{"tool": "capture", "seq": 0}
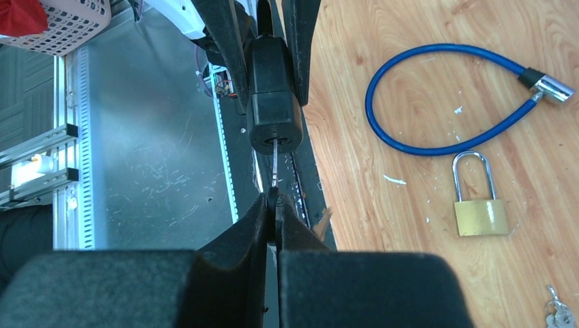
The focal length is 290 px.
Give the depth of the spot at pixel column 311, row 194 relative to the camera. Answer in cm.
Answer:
48.7
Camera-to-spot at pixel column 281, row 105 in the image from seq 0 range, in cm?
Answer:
13.9
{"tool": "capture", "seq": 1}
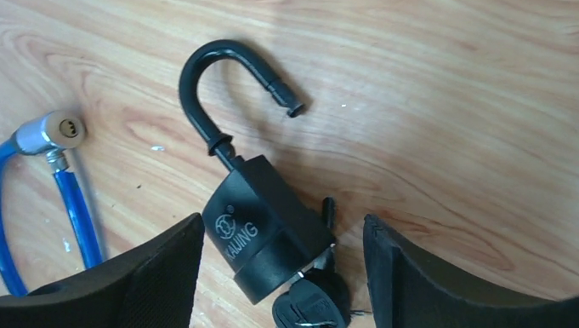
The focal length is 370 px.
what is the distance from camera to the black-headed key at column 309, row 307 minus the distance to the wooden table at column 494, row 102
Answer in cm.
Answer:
3.4
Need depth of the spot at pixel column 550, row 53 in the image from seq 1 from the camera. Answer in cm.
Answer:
10.6
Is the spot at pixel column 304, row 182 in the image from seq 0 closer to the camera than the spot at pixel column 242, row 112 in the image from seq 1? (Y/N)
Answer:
N
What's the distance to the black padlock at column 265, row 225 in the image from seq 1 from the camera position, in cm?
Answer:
14.1
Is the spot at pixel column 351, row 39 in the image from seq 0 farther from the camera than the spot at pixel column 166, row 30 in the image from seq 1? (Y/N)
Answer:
Y
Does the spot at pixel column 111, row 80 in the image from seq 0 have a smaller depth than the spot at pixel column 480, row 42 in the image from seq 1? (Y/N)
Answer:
N
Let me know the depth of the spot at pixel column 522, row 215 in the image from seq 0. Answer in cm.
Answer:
37.9
